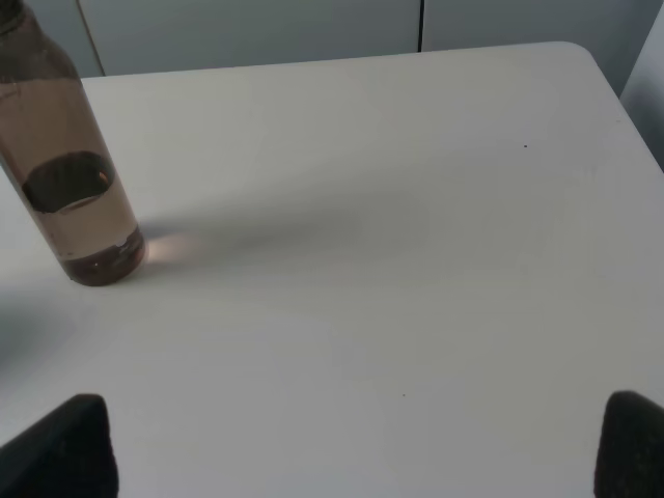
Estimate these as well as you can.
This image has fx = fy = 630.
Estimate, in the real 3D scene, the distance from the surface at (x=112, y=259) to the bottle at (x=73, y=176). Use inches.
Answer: 3.2
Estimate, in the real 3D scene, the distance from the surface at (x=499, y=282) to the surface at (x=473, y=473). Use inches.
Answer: 5.7
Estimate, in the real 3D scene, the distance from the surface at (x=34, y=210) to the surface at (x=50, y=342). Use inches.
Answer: 3.9
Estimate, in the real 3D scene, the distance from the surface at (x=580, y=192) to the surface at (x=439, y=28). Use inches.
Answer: 11.9
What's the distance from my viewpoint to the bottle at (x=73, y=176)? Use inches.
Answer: 15.2
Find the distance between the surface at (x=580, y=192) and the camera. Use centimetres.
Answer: 52.1
